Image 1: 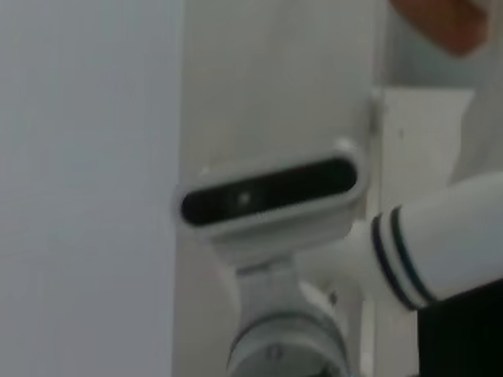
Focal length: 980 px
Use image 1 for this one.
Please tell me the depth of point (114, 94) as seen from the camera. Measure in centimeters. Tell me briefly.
The camera is 83.7 cm from point (114, 94).

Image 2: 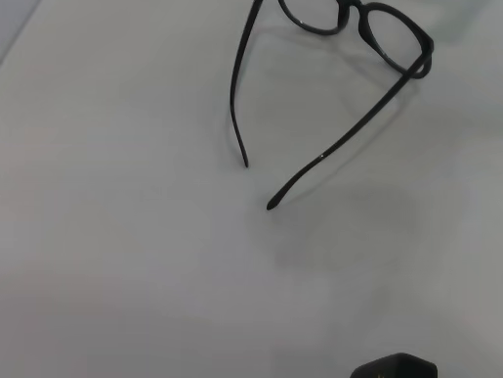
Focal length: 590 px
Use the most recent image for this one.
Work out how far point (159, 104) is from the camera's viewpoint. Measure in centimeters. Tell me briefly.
It's roughly 45.8 cm from the lens.

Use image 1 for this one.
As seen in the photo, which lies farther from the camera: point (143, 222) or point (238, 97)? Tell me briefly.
Point (238, 97).

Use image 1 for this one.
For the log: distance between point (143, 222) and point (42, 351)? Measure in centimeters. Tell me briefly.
Close to 14.0 cm.

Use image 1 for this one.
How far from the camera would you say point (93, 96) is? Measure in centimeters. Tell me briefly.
Close to 83.3 cm.

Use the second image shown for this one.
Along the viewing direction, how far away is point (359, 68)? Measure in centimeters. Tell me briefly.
The camera is 43.2 cm from point (359, 68).

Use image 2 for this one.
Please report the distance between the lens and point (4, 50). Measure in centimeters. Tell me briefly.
The camera is 52.1 cm from point (4, 50).

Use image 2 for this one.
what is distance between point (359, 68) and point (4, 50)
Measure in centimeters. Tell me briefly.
Best guess: 30.7 cm.

